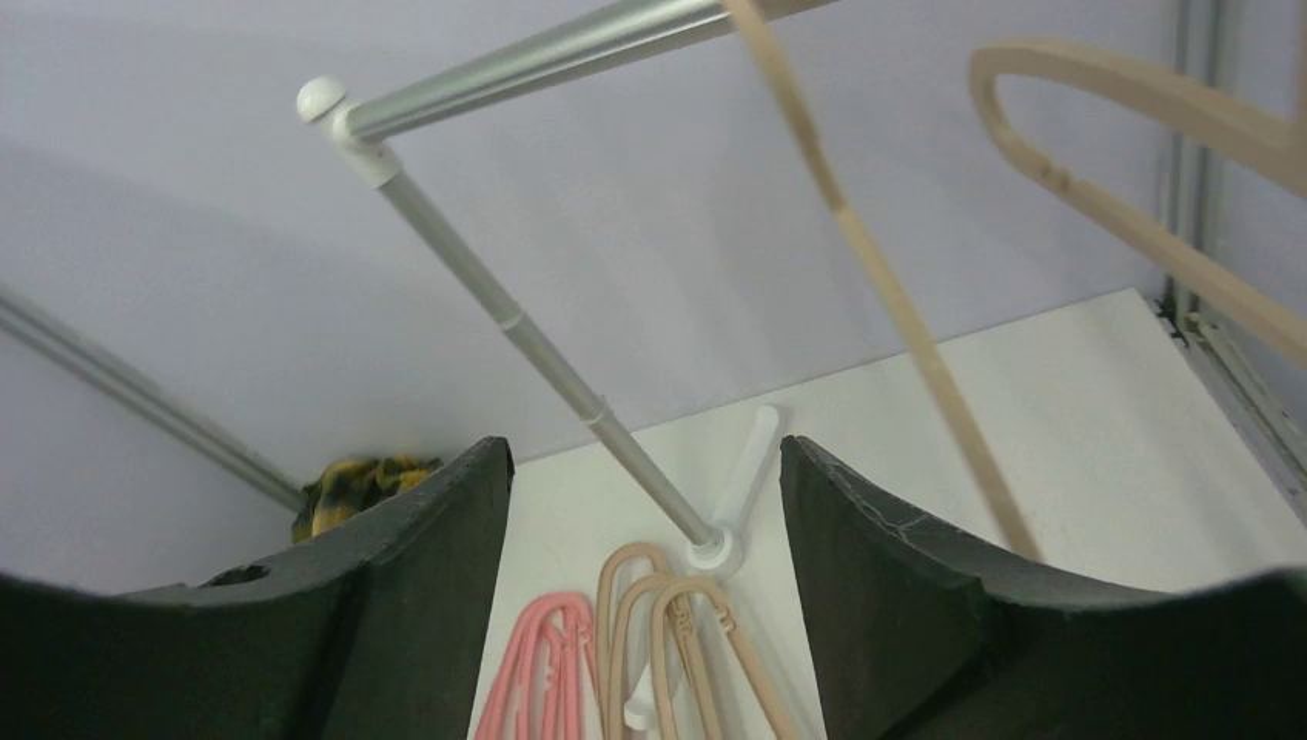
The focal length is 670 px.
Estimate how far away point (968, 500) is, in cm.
62.1
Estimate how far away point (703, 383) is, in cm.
83.1
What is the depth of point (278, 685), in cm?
5.8
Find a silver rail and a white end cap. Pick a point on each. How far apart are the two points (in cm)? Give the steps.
Silver rail: at (523, 68), depth ≈ 25.8 cm
White end cap: at (319, 100), depth ≈ 35.9 cm
Difference across the image ≈ 13.3 cm
Depth difference = 35.9 − 25.8 = 10.1 cm
Distance = √(difference across the image² + depth difference²) = √(13.3² + 10.1²) = 16.7 cm
